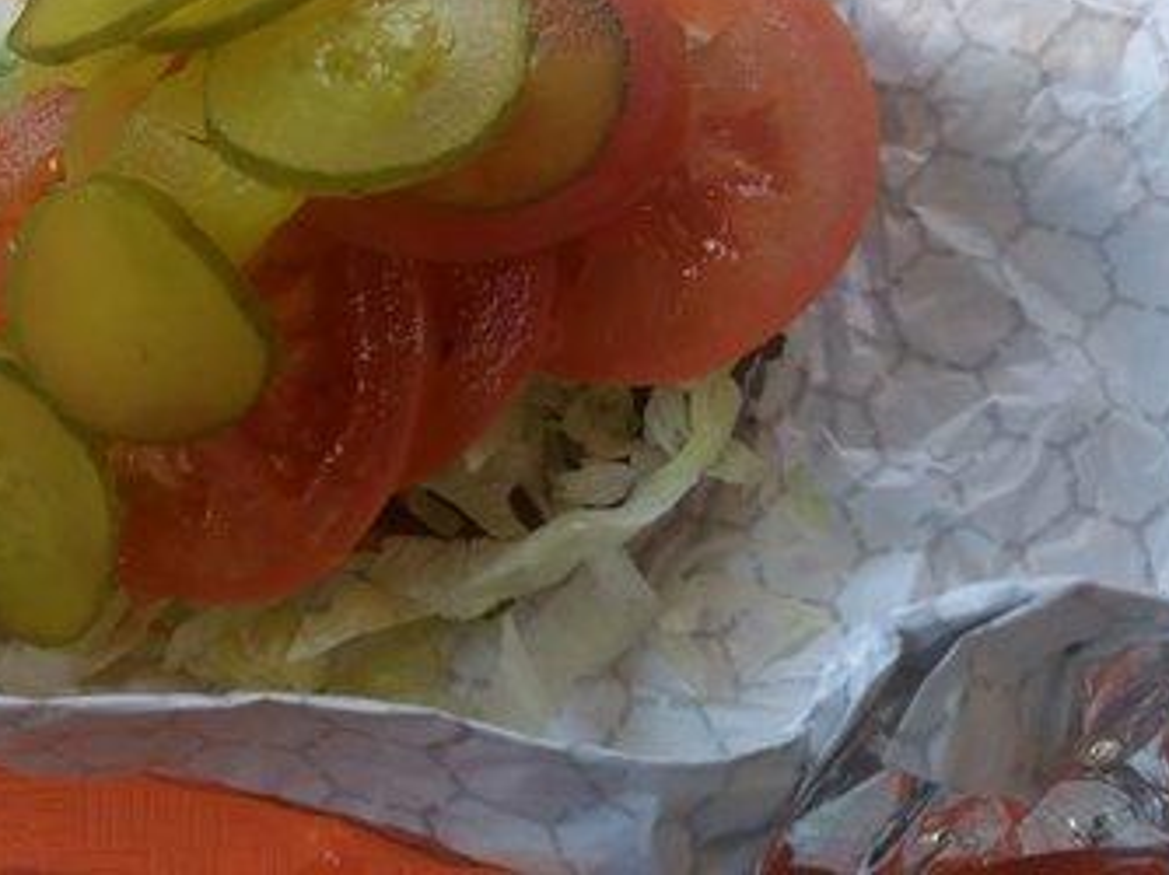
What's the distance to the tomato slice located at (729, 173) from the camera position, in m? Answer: Roughly 0.488 metres from the viewpoint.
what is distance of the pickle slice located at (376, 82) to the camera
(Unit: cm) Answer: Its depth is about 44.7 centimetres.
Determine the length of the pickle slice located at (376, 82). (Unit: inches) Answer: Maybe 1.8 inches.
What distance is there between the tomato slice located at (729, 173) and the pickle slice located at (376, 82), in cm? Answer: Roughly 6.9 centimetres.
